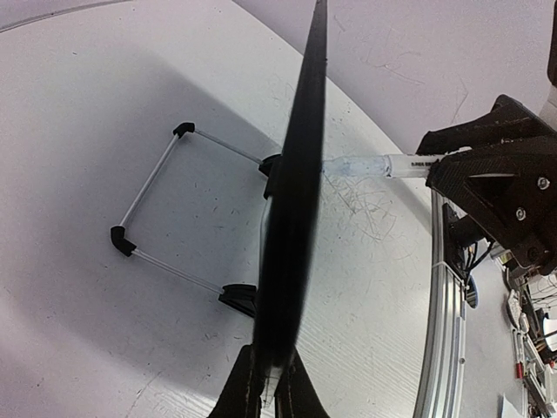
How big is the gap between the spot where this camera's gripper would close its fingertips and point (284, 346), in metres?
0.042

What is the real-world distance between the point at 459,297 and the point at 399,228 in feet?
0.612

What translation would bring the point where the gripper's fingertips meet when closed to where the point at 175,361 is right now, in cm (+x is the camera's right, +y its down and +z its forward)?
(-7.3, 6.9, 10.3)

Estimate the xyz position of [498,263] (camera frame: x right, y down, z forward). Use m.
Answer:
(0.716, 0.188, 0.734)

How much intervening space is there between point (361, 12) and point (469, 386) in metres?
0.776

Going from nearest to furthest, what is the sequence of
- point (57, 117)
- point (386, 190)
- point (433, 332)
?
point (57, 117)
point (433, 332)
point (386, 190)

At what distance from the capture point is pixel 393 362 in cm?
31.0

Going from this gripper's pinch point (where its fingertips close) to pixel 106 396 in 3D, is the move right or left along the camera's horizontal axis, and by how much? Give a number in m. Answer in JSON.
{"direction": "left", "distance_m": 0.115}

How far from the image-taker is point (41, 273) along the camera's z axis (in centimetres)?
17.1

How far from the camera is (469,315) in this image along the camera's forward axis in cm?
46.2

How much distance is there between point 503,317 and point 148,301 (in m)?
0.831

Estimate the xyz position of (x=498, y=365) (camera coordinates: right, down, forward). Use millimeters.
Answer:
(503, 357, 455)

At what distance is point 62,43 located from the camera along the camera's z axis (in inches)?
10.92

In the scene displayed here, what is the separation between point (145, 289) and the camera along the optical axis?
214mm

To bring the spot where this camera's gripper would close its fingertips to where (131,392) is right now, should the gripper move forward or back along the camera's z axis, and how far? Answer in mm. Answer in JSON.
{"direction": "forward", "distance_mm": 73}

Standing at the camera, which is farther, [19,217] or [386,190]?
[386,190]

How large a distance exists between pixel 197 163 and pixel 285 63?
0.367 metres

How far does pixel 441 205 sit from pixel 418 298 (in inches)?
12.02

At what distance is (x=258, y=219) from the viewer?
0.314m

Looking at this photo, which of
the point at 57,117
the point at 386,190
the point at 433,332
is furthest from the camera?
the point at 386,190

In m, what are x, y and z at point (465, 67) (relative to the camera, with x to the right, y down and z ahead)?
(0.431, -0.302, 0.514)

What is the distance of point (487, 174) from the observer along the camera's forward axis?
0.358ft

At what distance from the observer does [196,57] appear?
40.6 cm

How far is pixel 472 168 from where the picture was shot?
110mm

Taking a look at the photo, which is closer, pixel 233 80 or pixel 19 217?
pixel 19 217

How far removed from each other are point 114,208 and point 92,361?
12.7 centimetres
